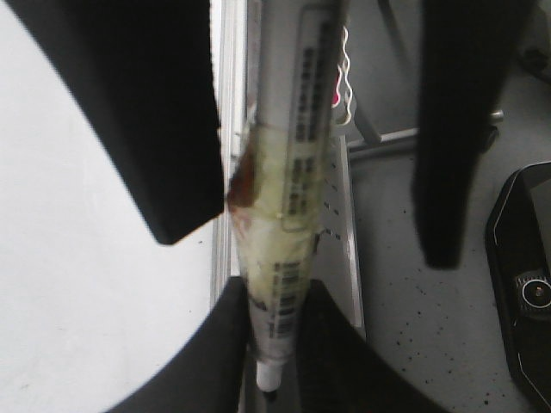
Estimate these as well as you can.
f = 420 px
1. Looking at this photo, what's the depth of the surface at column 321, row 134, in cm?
About 7.7cm.
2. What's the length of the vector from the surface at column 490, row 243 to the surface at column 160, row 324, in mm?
About 923mm.
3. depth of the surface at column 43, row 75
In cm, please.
About 26.2cm.
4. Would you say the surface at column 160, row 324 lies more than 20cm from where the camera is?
Yep.
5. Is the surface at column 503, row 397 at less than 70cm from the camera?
Nope.
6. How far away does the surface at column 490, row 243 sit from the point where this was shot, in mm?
About 977mm.
